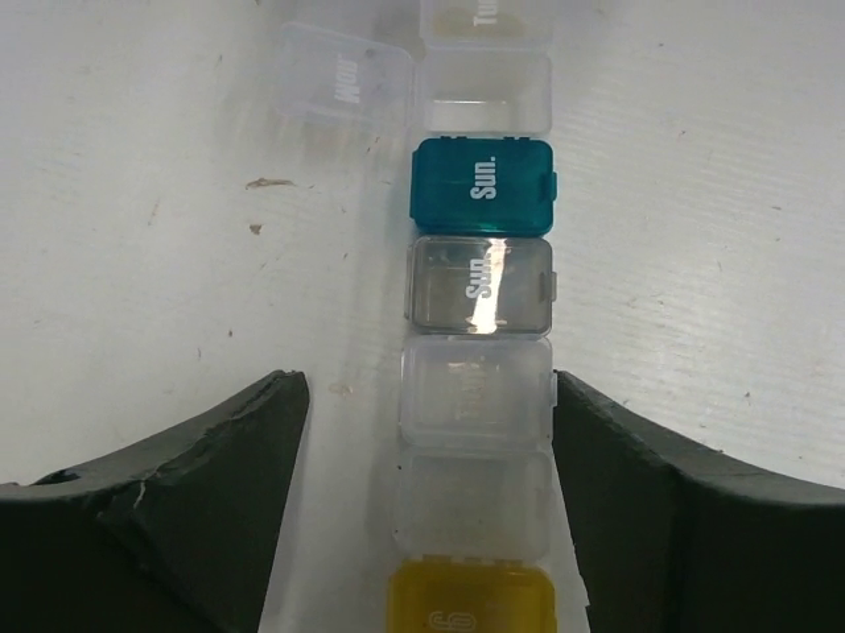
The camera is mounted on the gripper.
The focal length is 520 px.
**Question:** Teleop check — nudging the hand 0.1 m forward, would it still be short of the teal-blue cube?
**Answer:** No

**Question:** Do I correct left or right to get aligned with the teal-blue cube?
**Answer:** Right

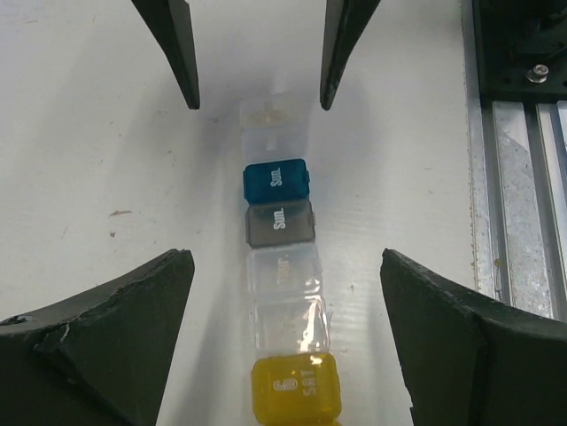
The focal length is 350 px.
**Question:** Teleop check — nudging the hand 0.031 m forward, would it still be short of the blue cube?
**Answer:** Yes

